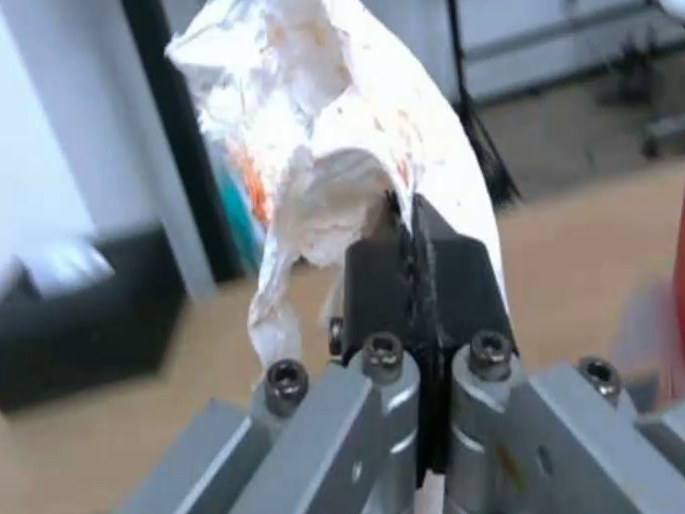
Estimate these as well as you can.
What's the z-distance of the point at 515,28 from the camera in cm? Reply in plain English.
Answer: Estimated at 274.1 cm.
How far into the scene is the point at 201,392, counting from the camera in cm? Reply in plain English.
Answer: The camera is 54.2 cm from the point at 201,392.
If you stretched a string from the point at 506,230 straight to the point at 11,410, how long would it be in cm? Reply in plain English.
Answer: Close to 61.2 cm.
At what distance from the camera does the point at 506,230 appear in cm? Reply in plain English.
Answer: The point at 506,230 sits about 59.9 cm away.
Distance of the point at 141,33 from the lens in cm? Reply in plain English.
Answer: Its depth is about 64.9 cm.
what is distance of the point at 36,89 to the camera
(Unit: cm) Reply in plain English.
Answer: Depth: 56.7 cm.
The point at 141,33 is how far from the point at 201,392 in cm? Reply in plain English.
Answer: Just about 37.0 cm.
